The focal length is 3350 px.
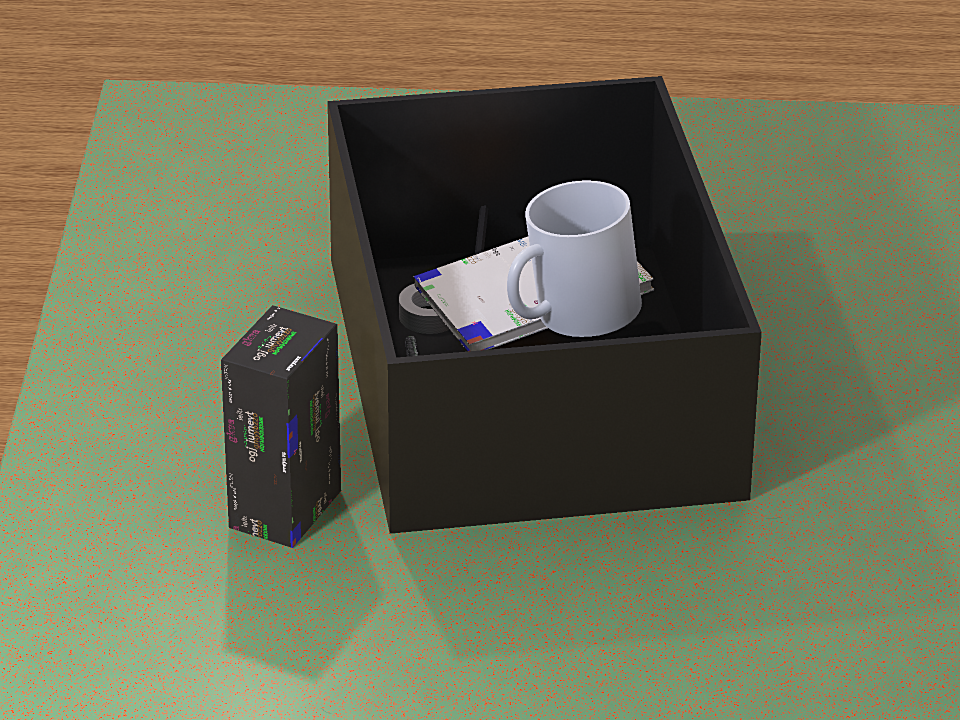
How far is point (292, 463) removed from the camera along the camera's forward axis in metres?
2.658

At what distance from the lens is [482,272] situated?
2863mm

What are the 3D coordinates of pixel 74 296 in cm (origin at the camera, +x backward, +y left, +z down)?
(-299.4, 36.3, -5.7)

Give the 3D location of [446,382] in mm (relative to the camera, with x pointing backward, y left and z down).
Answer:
(-2641, 26, 18)

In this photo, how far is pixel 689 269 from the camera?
2.892m

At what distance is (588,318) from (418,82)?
184.4cm

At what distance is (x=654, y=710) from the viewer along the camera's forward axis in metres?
2.549

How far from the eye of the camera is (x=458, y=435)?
2.674 m

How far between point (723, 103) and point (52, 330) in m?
0.729

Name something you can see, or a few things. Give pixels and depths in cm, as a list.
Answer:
- mug (579, 260): 272.4 cm

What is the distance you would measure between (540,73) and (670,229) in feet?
5.394

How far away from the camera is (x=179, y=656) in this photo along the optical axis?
2.596 m

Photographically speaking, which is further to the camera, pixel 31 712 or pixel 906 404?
pixel 906 404

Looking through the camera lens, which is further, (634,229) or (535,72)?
(535,72)

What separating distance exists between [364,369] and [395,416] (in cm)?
16.9

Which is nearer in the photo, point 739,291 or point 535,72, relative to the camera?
point 739,291

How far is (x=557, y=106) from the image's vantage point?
9.757 feet

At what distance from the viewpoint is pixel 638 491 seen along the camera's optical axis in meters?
2.736
